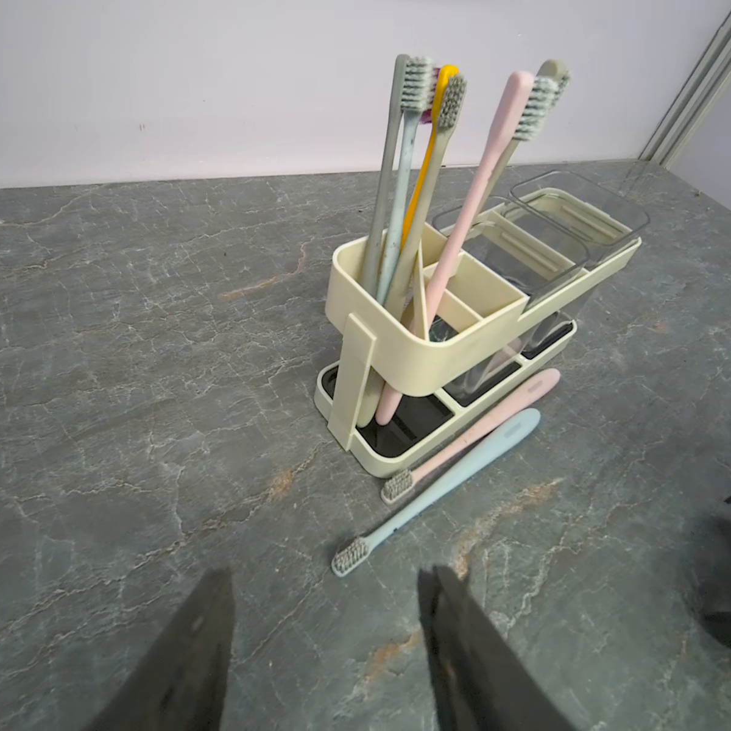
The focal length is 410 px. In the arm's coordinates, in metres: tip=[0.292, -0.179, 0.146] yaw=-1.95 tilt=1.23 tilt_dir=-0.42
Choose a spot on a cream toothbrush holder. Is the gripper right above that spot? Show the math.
Cream toothbrush holder: at (390, 346)
Spot straight below the gripper: (287, 687)
Offset right in the image ≈ 0.037 m
Offset up in the image ≈ 0.108 m
Image right, in the arm's axes = (cos(yaw), sin(yaw)) = (cos(-1.95), sin(-1.95)) = (-0.370, -0.929)
Image up, in the arm's axes = (-sin(yaw), cos(yaw)) = (0.929, -0.370)
Move = offset right × image right + offset up × image up = 0.037 × (-0.370, -0.929) + 0.108 × (0.929, -0.370) = (0.087, -0.074) m
Target = tip + move = (0.292, -0.179) + (0.087, -0.074) = (0.379, -0.253) m
Distance to move = √(0.087² + (-0.074)²) = 0.114 m
Lined up (within 0.02 m)? 0.114 ≥ 0.02, so no
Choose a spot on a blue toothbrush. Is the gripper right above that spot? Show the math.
Blue toothbrush: at (516, 430)
Spot straight below the gripper: (287, 687)
Offset right in the image ≈ 0.152 m
Offset up in the image ≈ 0.136 m
Image right, in the arm's axes = (cos(yaw), sin(yaw)) = (cos(-1.95), sin(-1.95)) = (-0.370, -0.929)
Image up, in the arm's axes = (-sin(yaw), cos(yaw)) = (0.929, -0.370)
Move = offset right × image right + offset up × image up = 0.152 × (-0.370, -0.929) + 0.136 × (0.929, -0.370) = (0.070, -0.192) m
Target = tip + move = (0.292, -0.179) + (0.070, -0.192) = (0.362, -0.371) m
Distance to move = √(0.070² + (-0.192)²) = 0.204 m
Lined up (within 0.02 m)? 0.204 ≥ 0.02, so no
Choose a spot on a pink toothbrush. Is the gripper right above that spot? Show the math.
Pink toothbrush: at (544, 379)
Spot straight below the gripper: (287, 687)
Offset right in the image ≈ 0.189 m
Offset up in the image ≈ 0.181 m
Image right, in the arm's axes = (cos(yaw), sin(yaw)) = (cos(-1.95), sin(-1.95)) = (-0.370, -0.929)
Image up, in the arm's axes = (-sin(yaw), cos(yaw)) = (0.929, -0.370)
Move = offset right × image right + offset up × image up = 0.189 × (-0.370, -0.929) + 0.181 × (0.929, -0.370) = (0.098, -0.243) m
Target = tip + move = (0.292, -0.179) + (0.098, -0.243) = (0.390, -0.422) m
Distance to move = √(0.098² + (-0.243)²) = 0.262 m
Lined up (within 0.02 m)? 0.262 ≥ 0.02, so no
